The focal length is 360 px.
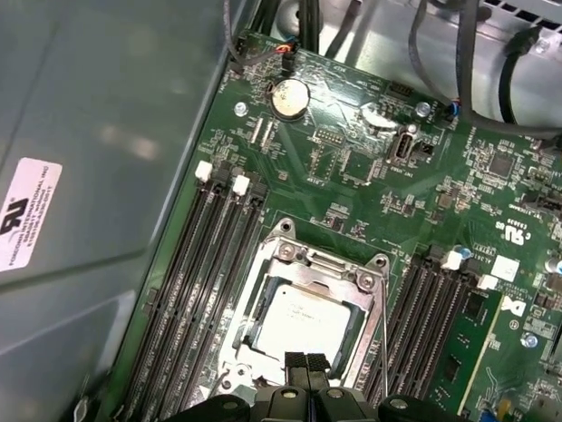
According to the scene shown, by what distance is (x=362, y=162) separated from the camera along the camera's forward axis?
0.654 feet

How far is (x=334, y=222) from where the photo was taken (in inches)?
7.82

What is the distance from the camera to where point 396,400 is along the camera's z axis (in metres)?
0.10

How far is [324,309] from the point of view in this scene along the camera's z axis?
0.19 metres

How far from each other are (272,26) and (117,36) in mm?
138

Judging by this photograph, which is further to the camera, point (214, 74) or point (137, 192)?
point (214, 74)

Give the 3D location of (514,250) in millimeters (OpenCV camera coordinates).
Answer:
(130, 22, 198)

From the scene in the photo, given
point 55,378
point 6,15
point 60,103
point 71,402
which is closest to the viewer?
point 6,15

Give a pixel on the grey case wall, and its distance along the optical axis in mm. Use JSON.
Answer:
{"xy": [90, 174], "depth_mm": 113}

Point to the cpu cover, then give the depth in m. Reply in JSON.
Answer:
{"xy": [306, 258], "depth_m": 0.194}

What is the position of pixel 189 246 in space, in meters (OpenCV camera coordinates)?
(-0.050, 0.020, 0.197)

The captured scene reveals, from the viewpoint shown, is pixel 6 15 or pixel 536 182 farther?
pixel 536 182

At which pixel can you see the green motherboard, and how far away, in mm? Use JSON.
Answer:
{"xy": [352, 183], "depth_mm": 199}

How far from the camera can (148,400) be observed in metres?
0.20

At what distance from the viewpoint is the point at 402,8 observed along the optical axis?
0.21 metres

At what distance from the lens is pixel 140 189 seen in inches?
6.09

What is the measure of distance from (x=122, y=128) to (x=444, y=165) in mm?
164

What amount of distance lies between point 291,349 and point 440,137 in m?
0.14

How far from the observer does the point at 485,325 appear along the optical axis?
0.17m

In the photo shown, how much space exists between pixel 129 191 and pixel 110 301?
0.06 m
